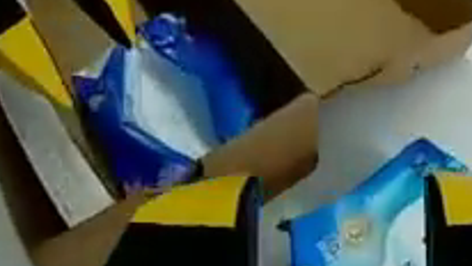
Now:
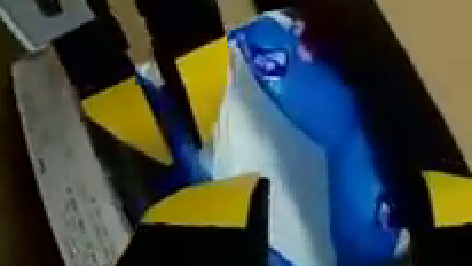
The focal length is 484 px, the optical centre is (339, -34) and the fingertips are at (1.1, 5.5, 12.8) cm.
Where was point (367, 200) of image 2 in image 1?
[240, 116]
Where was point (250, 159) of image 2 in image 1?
[157, 105]
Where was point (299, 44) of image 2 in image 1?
[183, 32]
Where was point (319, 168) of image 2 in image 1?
[206, 102]
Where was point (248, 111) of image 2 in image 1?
[153, 75]
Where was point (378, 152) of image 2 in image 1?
[243, 85]
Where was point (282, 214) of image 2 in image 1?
[185, 137]
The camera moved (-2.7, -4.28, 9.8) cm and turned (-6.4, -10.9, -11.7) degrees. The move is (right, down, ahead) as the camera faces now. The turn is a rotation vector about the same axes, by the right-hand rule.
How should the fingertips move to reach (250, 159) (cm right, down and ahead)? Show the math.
Match in image 1: (157, 105)
Lens distortion: noticeable, but triangulation still works here
Without the rotation = (157, 105) rotated by (6.4, 10.9, 11.7) degrees = (241, 15)
Shift in y = 15 − 159 = -144 px
Pixels from centre = 15 − (-34) = 49 px
Depth = (focal length × move down − pixels from centre × move ahead) / shift = (484 × (-4.28) − 49 × 9.8) / (-144) = (-2071.52 − 480.2) / (-144) = -2551.72 / (-144) = 17.7 cm
Right of the camera ≈ -3.5 cm
Down from the camera ≈ 7.6 cm
From the fingertips = (right, down, depth) − fingertips = (-3.5, 7.6, 17.7) − (1.1, 5.5, 12.8) = (-4.6, 2.1, 4.9) cm
If I closed now, would that point be between the fingertips? no
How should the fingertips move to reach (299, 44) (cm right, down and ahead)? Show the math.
Match in image 1: (183, 32)
Lens distortion: small
Without the rotation = (183, 32) rotated by (6.4, 10.9, 11.7) degrees = (276, -46)
Shift in y = -46 − 44 = -90 px
Pixels from centre = -46 − (-34) = -12 px
Depth = (focal length × move down − pixels from centre × move ahead) / shift = (484 × (-4.28) − (-12) × 9.8) / (-90) = (-2071.52 − (-117.6)) / (-90) = -1953.92 / (-90) = 21.7 cm
Right of the camera = (x − centre x) × depth / focal length = (299 − 339) × 21.7 / 484 = -1.8 cm
Down from the camera = (y − centre y) × depth / focal length = (44 − (-34)) × 21.7 / 484 = 3.5 cm
From the fingertips = (right, down, depth) − fingertips = (-1.8, 3.5, 21.7) − (1.1, 5.5, 12.8) = (-2.9, -2.0, 8.9) cm
If I closed now, would that point be between the fingertips? no
